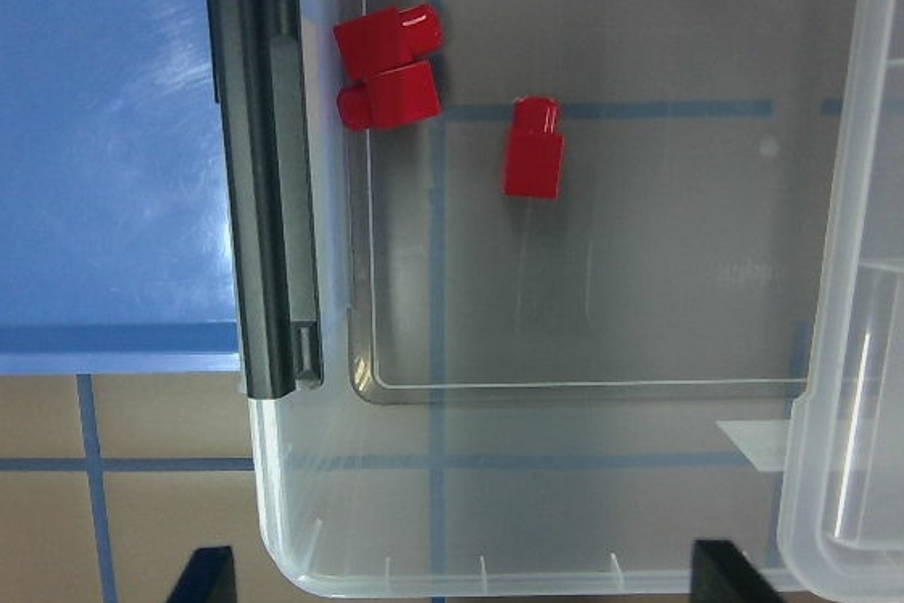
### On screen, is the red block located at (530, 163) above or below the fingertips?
above

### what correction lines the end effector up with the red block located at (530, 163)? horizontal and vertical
right 6.0 cm; up 10.0 cm

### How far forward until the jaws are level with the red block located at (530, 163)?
28.3 cm

